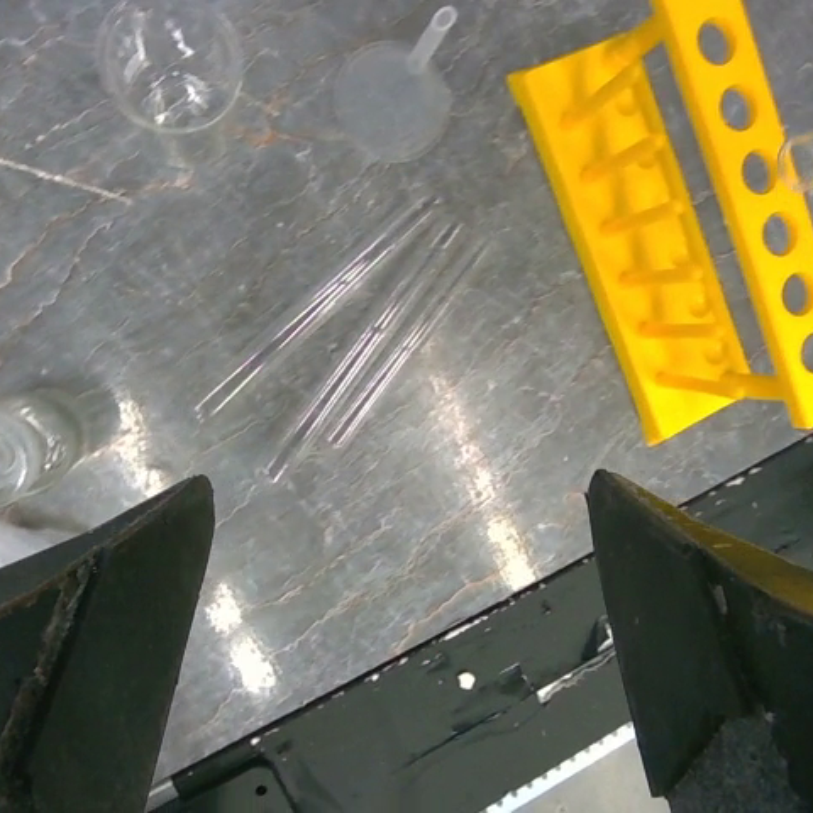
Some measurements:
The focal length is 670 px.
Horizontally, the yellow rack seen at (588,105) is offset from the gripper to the right.
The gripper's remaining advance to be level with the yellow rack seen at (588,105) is 10.9 inches.
